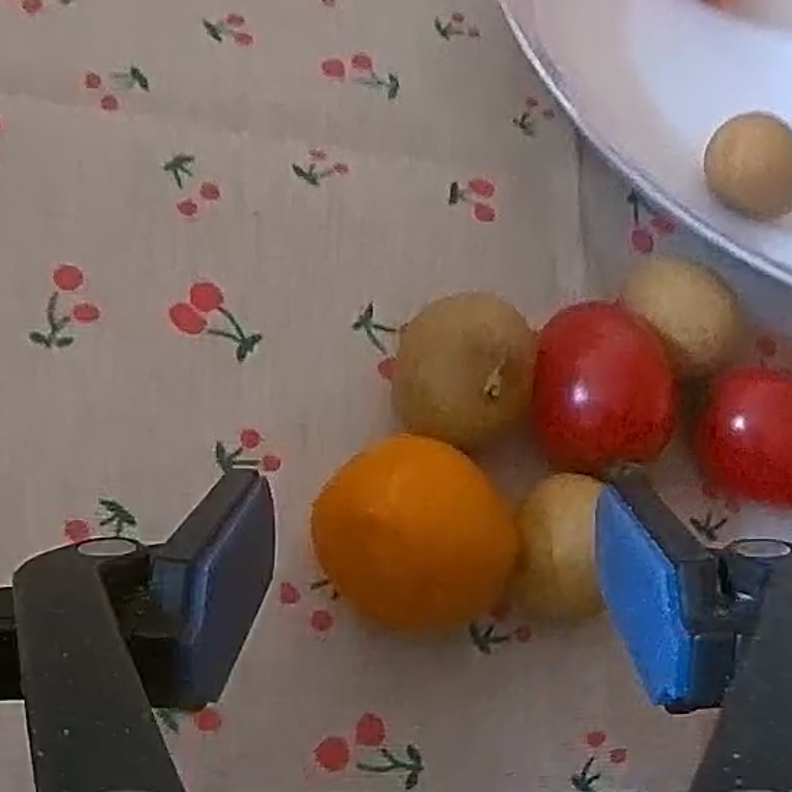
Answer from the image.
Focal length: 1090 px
Q1. If you traced a finger across the picture starting from its left side, would it hit the red tomato at column 603, row 372 after the round orange fruit at column 411, row 535?
A. no
B. yes
A1. B

Q2. Which direction, right or left from the camera's perspective, does the red tomato at column 603, row 372 travel if someone pushes it directly away from the round orange fruit at column 411, row 535?
A. left
B. right
A2. B

